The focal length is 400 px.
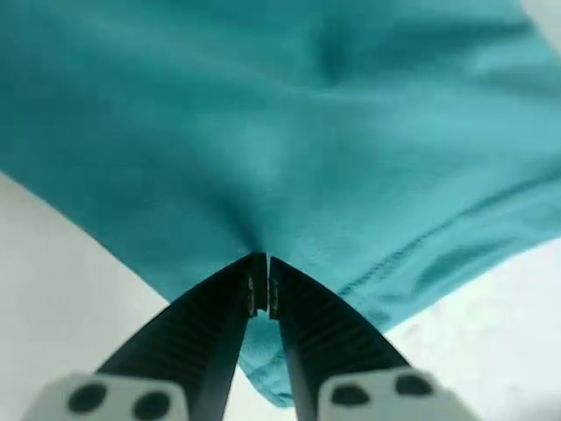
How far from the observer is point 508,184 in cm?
14.4

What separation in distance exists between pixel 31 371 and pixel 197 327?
0.155 m

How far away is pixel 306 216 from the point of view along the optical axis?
0.147 m

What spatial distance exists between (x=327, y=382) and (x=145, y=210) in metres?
0.095

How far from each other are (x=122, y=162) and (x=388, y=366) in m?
0.105

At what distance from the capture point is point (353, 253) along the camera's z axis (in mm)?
153

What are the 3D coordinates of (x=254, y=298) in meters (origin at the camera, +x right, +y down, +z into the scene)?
(-0.006, 0.029, 0.122)

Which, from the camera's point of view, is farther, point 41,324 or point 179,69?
point 41,324

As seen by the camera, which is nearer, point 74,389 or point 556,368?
point 74,389

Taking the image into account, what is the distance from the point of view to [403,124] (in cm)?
13.4

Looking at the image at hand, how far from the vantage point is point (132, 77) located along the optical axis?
0.125 meters

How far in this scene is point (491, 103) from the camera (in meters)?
0.131

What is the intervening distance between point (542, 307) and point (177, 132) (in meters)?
0.171

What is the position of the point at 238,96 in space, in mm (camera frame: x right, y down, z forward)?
(-12, -35, 129)

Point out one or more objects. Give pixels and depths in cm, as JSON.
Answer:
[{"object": "teal shirt", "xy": [262, 132], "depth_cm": 13.4}]

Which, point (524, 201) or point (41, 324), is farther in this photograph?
point (41, 324)

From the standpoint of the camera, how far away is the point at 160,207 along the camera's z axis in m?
0.144

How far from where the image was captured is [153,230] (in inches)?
5.83
